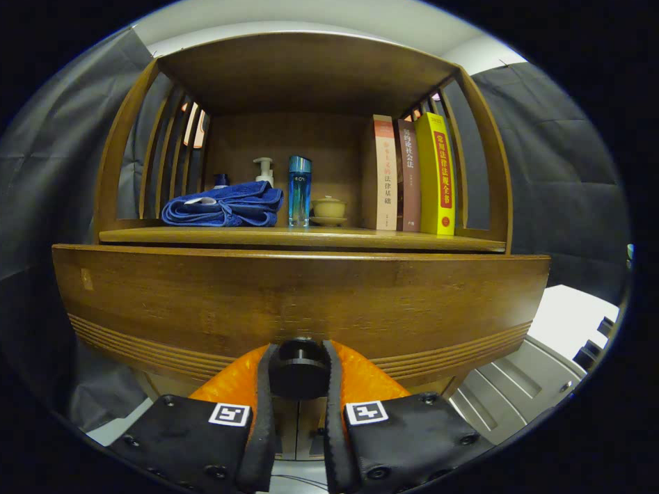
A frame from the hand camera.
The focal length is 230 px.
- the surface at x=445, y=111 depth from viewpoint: 352 mm
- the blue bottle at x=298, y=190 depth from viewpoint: 529 mm
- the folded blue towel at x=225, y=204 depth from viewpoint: 306 mm
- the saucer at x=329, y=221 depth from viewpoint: 521 mm
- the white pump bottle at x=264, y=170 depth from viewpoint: 531 mm
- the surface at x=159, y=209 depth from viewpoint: 341 mm
